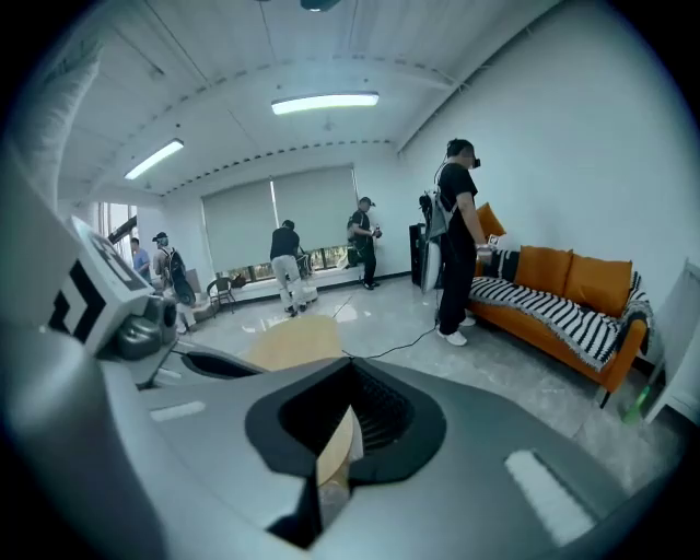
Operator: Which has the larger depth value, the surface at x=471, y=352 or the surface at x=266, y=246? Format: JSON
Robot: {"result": "surface at x=266, y=246"}
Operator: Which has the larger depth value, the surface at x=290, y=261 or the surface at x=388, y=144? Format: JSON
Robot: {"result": "surface at x=388, y=144"}
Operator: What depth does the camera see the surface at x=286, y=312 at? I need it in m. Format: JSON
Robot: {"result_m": 2.40}
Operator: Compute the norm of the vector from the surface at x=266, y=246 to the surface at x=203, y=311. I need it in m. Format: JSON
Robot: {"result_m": 1.74}
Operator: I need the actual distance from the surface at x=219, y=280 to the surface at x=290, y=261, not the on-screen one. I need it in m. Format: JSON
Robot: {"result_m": 1.86}
